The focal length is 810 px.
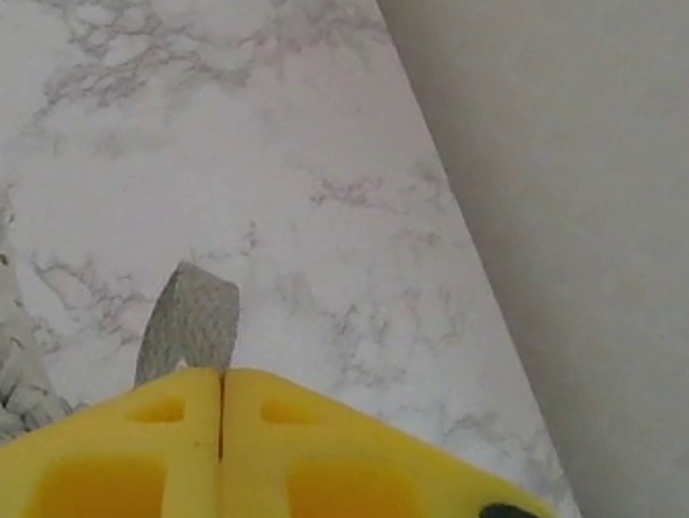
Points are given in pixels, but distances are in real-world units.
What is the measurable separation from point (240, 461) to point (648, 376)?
2.178 ft

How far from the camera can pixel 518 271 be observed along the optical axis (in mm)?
713

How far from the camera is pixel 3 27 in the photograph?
0.322 meters

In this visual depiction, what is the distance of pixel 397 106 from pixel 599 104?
0.520 feet

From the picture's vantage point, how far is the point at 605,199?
0.669m

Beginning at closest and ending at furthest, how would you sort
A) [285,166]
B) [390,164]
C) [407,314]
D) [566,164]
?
[285,166] < [407,314] < [390,164] < [566,164]

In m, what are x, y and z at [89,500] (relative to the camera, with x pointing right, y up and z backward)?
(-0.023, -0.022, -0.074)

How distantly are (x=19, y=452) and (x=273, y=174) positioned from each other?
0.395 metres

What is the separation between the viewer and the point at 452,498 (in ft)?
0.230

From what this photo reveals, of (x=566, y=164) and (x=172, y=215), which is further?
(x=566, y=164)

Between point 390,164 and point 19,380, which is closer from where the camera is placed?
point 19,380

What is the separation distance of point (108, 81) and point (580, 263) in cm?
44.6

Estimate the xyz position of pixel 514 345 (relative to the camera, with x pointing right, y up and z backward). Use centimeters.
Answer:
(14.1, -7.1, -72.8)

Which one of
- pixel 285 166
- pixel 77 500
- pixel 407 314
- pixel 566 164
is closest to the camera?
pixel 77 500

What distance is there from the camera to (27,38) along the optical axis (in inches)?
13.11

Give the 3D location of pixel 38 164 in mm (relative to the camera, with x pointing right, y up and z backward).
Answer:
(-127, 39, -320)

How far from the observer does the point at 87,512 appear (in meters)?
0.075

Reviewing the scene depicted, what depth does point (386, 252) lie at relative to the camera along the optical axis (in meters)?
0.544

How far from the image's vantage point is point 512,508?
2.73 inches

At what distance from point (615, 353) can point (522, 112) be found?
20.5 cm

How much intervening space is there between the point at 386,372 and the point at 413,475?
0.431 metres

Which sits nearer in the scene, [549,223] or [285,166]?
[285,166]

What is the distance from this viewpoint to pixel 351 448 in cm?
7.6
